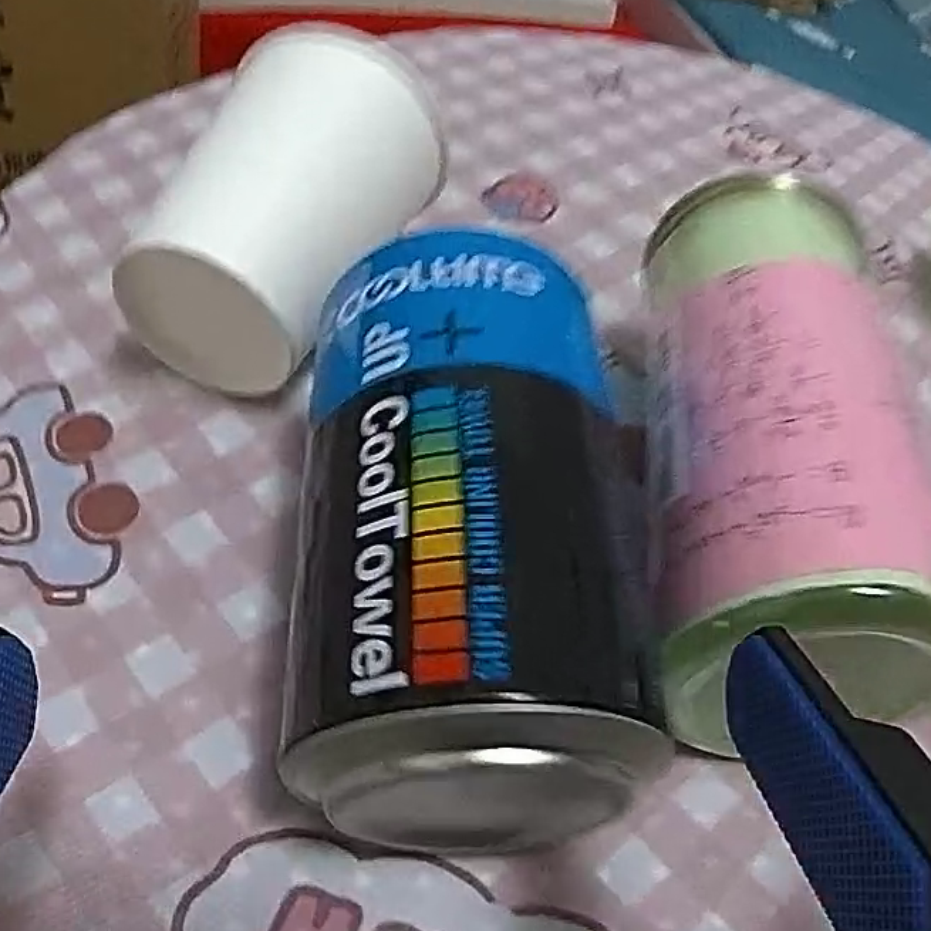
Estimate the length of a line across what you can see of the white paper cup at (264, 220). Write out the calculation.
Actual size: about 10.6 cm
Edges: (155, 358), (396, 56)
Apparent size = sqrt((396 - 155)^2 + (358 - 56)^2) = 386 px
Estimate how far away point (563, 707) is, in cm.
11.0
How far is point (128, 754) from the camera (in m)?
0.159
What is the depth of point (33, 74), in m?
0.880
